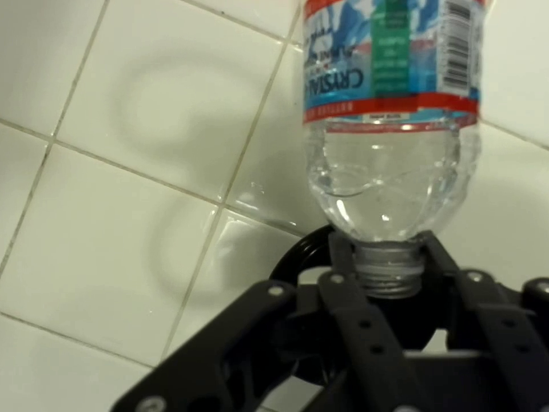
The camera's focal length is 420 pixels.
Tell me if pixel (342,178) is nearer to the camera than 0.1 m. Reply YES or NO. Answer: NO
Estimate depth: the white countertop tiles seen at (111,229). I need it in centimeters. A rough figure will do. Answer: Around 27 cm
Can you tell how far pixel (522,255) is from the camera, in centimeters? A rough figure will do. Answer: Around 26 cm
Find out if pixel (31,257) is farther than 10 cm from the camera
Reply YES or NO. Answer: YES
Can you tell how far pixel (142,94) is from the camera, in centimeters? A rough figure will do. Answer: Around 27 cm
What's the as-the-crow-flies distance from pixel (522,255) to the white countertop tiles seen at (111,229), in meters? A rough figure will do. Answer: Around 0.26 m
